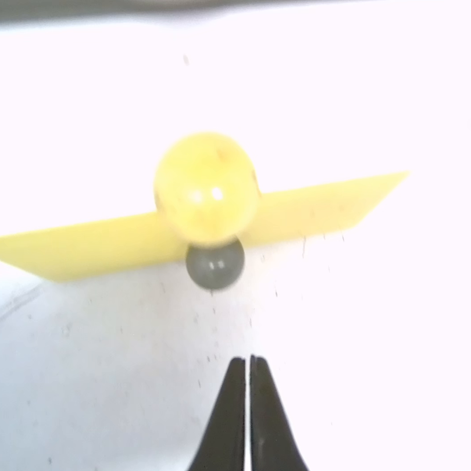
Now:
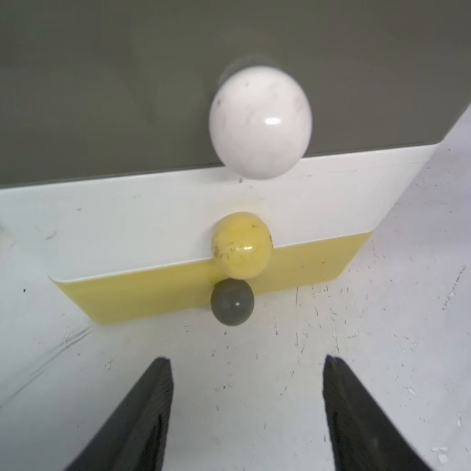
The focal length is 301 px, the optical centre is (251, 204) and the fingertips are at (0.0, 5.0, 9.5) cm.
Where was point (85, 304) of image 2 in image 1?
[17, 262]
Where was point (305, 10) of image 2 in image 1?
out of view
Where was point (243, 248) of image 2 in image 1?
[203, 196]
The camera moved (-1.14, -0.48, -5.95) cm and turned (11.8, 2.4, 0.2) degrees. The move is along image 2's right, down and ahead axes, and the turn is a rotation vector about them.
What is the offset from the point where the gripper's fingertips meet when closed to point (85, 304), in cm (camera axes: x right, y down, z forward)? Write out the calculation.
Same point in image 1: (17, 262)
Lens distortion: small
Without the rotation = (17, 262) rotated by (-11.8, -2.4, -0.2) degrees = (-20, 334)
Shift in x = -20 - 85 = -105 px
Pixels from centre = -20 - 251 = -271 px
Depth = (focal length * move right - pixels from centre * move ahead) / shift = (301 * (-1.14) - (-271) * (-5.95)) / (-105) = (-343.14 - 1612.45) / (-105) = -1955.59 / (-105) = 18.6 cm
Right of the camera ~ -10.3 cm
Down from the camera ~ 5.8 cm
Offset = (right, down, depth) - fingertips = (-10.3, 5.8, 18.6) - (0.0, 5.0, 9.5) = (-10.3, 0.8, 9.1) cm
Would the fingertips close on that exact spot? no
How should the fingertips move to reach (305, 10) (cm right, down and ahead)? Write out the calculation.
Same point in image 1: out of view, so can't triangulate
Depth ~ 7.7 cm
Right of the camera ~ 1.4 cm
Down from the camera ~ -4.7 cm
Offset = (right, down, depth) - fingertips = (1.4, -4.7, 7.7) - (0.0, 5.0, 9.5) = (1.4, -9.7, -1.8) cm
Would the fingertips close on that exact spot? no
